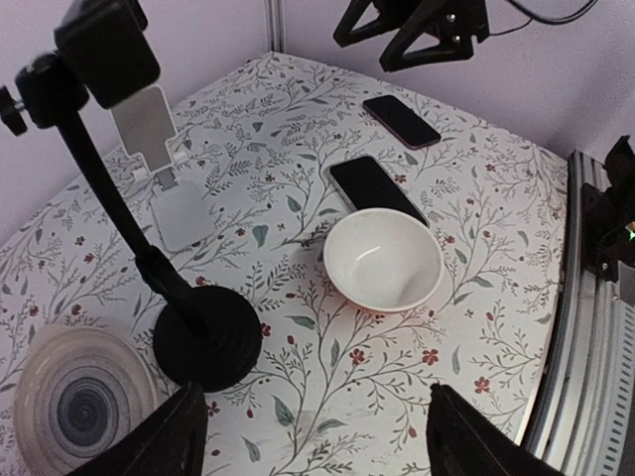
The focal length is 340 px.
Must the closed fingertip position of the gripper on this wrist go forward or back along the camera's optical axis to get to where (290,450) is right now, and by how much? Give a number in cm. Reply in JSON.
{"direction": "forward", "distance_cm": 16.1}

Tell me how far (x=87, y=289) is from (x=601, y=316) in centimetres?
64.9

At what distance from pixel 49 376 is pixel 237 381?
21.9 centimetres

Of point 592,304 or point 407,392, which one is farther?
point 592,304

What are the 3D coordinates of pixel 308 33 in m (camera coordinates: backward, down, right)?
(-0.706, -0.474, -0.015)

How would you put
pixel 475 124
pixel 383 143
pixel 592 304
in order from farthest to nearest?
1. pixel 475 124
2. pixel 383 143
3. pixel 592 304

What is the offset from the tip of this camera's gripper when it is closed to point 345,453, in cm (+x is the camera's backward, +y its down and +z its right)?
(-15.9, 14.1, 2.7)

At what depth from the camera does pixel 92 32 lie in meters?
0.074

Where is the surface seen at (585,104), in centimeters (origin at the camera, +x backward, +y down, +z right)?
(-46.5, -24.4, 51.3)

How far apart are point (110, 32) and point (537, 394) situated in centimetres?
43.6

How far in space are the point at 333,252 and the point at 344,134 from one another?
0.262m

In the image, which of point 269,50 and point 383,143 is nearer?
point 383,143

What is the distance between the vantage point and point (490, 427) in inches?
2.52

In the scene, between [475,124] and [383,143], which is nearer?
[383,143]

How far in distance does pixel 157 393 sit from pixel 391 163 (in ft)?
1.372

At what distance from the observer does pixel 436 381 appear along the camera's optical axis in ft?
0.958

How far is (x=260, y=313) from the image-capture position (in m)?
0.337

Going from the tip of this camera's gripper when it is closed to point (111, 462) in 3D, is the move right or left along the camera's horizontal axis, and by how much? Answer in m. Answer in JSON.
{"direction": "left", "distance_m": 0.042}

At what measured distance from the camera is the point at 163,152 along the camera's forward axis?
35.0cm

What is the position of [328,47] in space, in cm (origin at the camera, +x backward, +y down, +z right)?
(-70.7, -43.4, 3.4)

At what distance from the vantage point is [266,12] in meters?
0.683

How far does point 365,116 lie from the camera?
1.823 feet

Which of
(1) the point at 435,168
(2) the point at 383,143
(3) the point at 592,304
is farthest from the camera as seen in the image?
(2) the point at 383,143

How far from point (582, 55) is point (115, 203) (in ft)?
2.304

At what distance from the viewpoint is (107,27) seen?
0.249ft

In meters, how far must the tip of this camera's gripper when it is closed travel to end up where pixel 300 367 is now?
0.223

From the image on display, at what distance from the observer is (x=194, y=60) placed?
1.947 ft
